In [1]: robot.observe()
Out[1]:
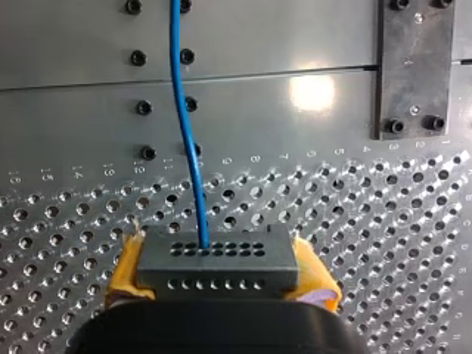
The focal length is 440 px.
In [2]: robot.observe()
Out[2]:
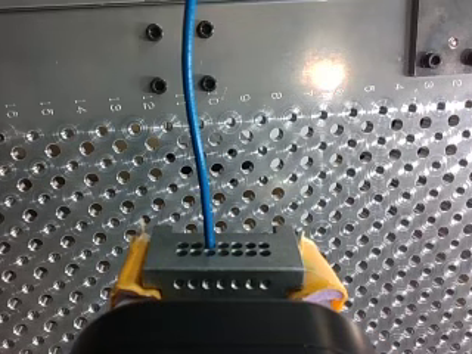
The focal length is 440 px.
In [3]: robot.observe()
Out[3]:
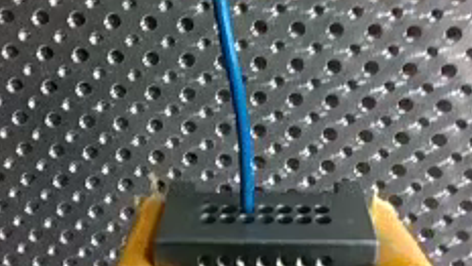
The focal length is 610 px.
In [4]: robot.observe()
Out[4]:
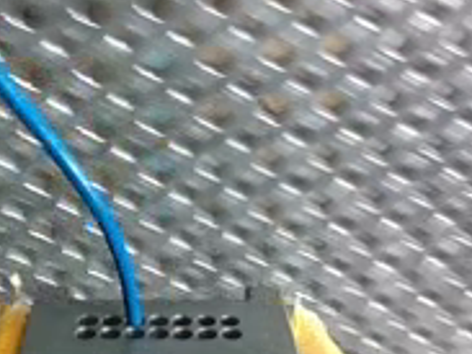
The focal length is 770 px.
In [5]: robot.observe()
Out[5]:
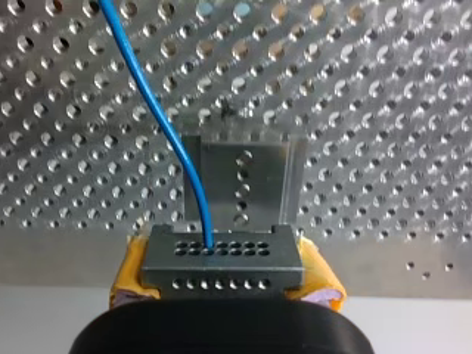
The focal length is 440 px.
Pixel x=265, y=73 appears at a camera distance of 25.9 cm.
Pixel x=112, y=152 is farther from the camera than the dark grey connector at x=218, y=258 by 17.7 cm.
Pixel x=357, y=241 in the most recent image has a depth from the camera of 33.3 cm.
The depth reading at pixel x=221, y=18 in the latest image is 24.1 cm.
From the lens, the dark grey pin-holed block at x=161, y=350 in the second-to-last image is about 11.0 cm away.
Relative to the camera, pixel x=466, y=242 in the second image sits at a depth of 33.2 cm.
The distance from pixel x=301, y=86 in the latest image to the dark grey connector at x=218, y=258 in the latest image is 17.5 cm.
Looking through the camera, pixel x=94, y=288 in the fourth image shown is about 29.2 cm away.
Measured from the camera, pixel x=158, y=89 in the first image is 28.6 cm away.
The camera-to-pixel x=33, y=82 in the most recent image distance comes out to 26.0 cm.
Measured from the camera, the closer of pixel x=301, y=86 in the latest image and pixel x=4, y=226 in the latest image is pixel x=301, y=86 in the latest image.
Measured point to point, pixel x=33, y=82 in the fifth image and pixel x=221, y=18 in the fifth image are 11.8 cm apart.
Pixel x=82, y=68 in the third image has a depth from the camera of 34.7 cm.
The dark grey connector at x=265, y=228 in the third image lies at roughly 11.1 cm from the camera.
